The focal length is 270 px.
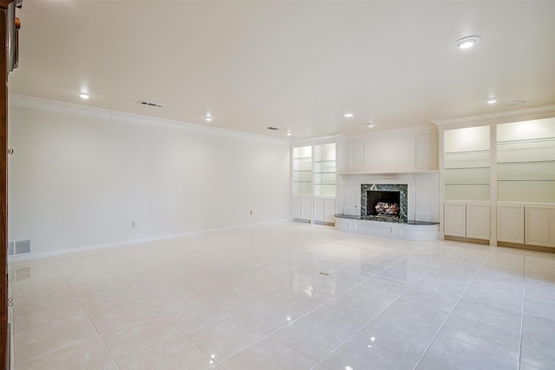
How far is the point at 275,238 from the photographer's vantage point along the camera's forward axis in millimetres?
5816

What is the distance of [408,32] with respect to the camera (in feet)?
7.70

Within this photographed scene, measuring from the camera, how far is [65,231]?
4.54 m

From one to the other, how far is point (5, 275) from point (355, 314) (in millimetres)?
2413

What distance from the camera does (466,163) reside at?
5656mm

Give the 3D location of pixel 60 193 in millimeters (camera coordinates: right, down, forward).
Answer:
(-3549, 142, 4488)

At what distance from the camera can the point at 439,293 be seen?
298 centimetres

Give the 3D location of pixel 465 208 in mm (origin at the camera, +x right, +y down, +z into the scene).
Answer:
(3772, 470, 5520)

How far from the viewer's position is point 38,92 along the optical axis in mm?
3951

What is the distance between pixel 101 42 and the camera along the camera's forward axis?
8.32 ft

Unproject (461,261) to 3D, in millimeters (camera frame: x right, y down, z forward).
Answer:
(2812, 1164, 4191)

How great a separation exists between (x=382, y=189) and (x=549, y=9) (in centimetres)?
493

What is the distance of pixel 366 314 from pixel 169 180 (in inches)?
183

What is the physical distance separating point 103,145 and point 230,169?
2.75 meters

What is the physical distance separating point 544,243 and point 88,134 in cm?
813

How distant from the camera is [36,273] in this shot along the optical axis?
11.7 feet

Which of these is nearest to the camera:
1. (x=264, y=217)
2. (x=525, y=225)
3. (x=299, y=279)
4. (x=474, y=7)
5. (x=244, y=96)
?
(x=474, y=7)

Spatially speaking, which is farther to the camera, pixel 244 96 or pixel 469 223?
pixel 469 223

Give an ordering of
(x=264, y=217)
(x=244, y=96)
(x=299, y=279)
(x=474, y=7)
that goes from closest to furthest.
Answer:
(x=474, y=7) → (x=299, y=279) → (x=244, y=96) → (x=264, y=217)

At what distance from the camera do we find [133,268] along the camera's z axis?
12.4ft

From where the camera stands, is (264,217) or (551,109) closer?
(551,109)

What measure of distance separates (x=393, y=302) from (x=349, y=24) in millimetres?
2606

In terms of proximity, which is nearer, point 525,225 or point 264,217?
point 525,225
